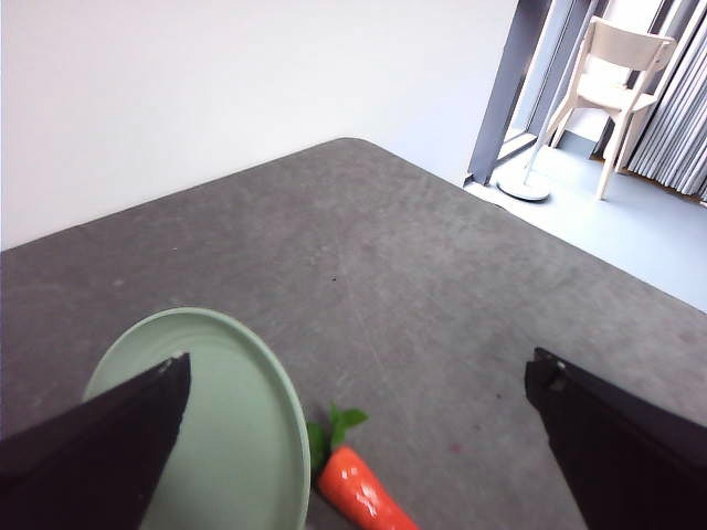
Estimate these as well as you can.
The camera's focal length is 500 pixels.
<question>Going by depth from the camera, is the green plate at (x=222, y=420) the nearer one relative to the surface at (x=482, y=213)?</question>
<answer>yes</answer>
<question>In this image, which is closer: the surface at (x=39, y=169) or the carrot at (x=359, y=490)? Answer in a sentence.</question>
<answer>For the surface at (x=39, y=169) versus the carrot at (x=359, y=490), closer to the camera is the carrot at (x=359, y=490).</answer>
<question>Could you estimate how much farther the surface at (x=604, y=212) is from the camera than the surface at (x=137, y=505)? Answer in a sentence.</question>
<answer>From the camera, the surface at (x=604, y=212) is more distant than the surface at (x=137, y=505) by 103.6 inches.</answer>
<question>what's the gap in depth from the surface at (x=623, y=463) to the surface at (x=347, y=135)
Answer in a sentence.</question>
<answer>From the camera, the surface at (x=347, y=135) is more distant than the surface at (x=623, y=463) by 36.6 inches.</answer>
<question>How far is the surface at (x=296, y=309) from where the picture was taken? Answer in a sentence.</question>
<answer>In this image, the depth of the surface at (x=296, y=309) is roughly 23.4 inches.</answer>
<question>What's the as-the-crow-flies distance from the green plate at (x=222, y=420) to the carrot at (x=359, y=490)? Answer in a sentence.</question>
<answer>Between the green plate at (x=222, y=420) and the carrot at (x=359, y=490), the distance is 5.1 inches.</answer>
